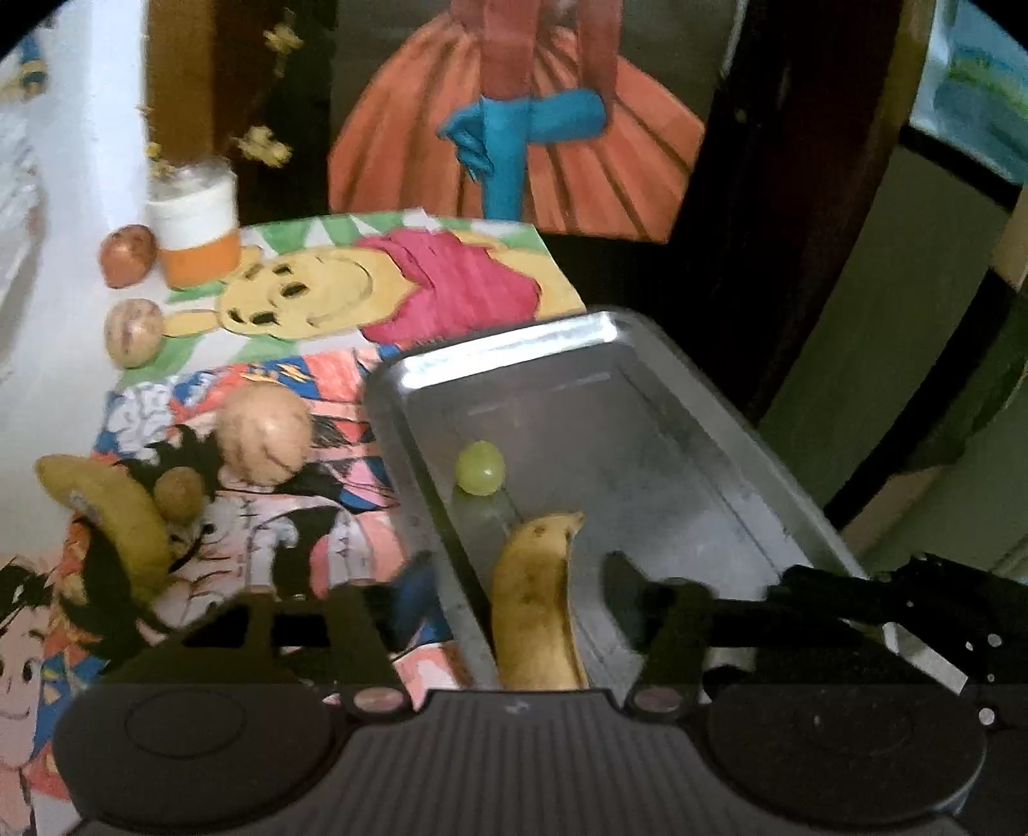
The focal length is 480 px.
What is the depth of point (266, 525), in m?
0.210
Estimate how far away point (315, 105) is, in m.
0.490
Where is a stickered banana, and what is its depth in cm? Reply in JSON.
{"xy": [537, 657], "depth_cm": 15.6}
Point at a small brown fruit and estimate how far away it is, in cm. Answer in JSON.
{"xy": [265, 431], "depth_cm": 20.2}
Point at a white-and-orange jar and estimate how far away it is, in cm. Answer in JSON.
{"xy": [194, 218], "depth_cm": 29.7}
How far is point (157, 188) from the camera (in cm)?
27.6
